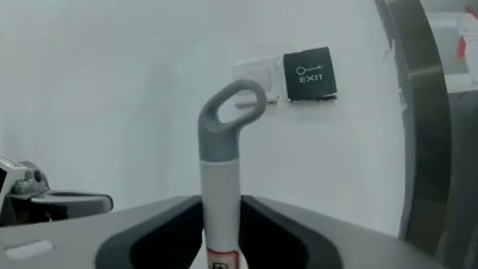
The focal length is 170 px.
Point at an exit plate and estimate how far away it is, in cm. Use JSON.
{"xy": [308, 77], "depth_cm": 29.1}
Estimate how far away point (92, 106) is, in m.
0.589
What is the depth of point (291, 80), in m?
0.303
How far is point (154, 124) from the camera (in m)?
0.440
